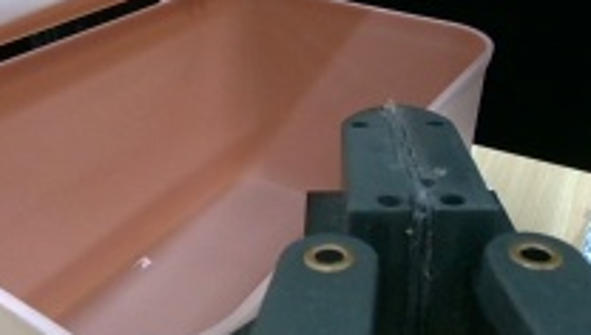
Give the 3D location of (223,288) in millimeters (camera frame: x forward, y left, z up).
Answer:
(323, 36, -60)

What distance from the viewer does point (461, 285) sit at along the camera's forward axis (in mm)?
79

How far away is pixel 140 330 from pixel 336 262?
0.814 feet

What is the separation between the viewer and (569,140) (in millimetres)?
892

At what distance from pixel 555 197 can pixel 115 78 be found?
0.274 metres

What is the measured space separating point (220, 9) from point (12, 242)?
0.154 meters

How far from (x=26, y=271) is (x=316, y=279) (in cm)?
24.3

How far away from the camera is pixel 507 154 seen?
0.424 m

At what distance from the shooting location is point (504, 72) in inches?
34.44

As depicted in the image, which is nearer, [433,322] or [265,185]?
[433,322]

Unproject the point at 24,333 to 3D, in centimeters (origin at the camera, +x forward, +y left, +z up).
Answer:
(13.9, 5.7, -3.5)

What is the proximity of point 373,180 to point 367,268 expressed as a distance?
0.020 meters

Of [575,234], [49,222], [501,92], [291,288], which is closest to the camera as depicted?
[291,288]

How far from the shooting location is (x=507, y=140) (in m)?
0.942

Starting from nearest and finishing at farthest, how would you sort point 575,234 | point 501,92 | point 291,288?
point 291,288, point 575,234, point 501,92

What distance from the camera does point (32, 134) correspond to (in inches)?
10.22

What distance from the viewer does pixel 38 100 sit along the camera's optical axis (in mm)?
257

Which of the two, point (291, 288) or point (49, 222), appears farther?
point (49, 222)

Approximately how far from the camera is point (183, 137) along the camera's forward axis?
1.139 feet

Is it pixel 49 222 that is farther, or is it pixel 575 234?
pixel 575 234

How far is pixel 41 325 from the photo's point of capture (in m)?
0.133

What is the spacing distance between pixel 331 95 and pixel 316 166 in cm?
5.2

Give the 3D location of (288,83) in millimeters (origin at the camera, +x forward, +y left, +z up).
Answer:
(349, 3, 48)
